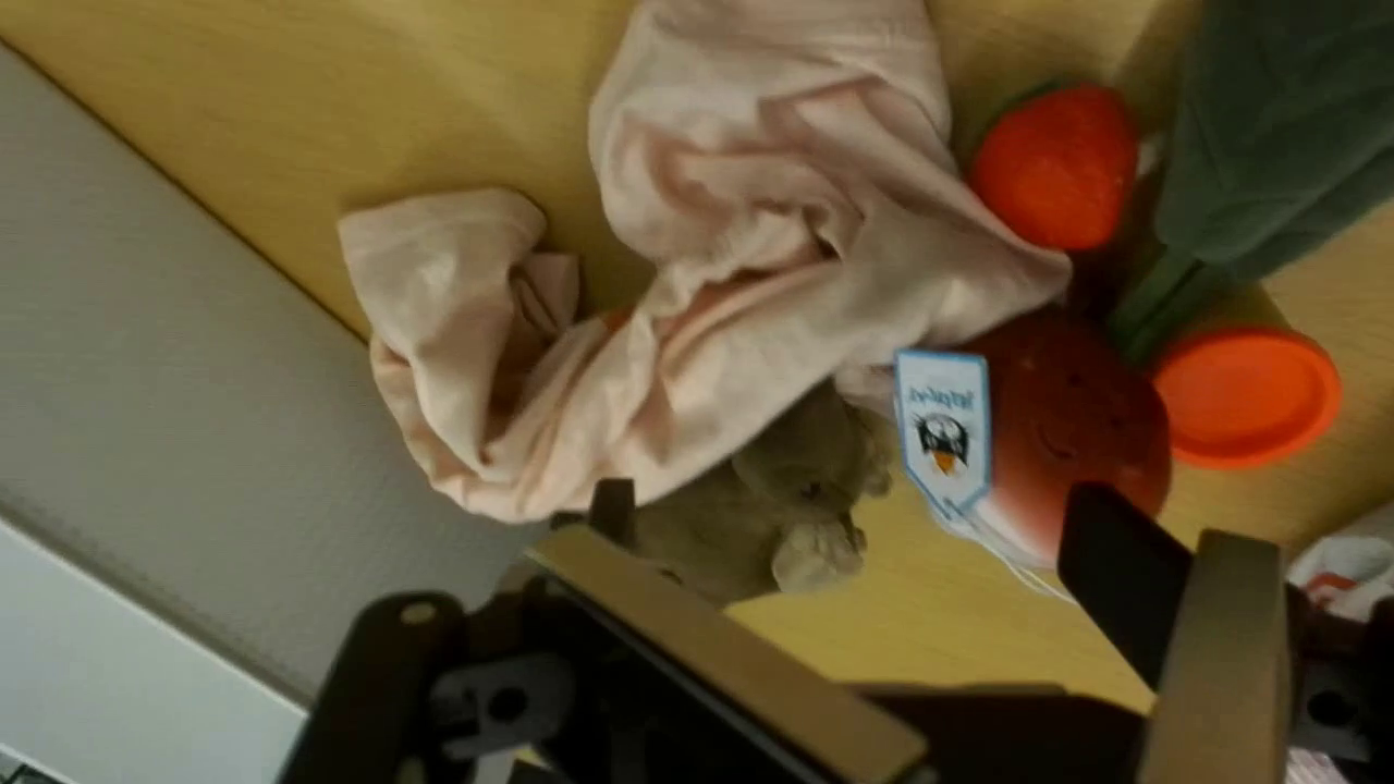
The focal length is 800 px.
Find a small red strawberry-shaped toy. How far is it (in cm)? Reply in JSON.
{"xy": [1056, 163], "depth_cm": 22.0}
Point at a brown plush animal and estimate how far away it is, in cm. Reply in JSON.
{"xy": [720, 533], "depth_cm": 30.8}
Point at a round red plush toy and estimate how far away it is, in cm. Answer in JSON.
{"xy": [1078, 424], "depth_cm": 21.7}
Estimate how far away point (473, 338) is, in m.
0.292
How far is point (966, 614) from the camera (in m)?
0.422
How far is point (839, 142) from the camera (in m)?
0.236
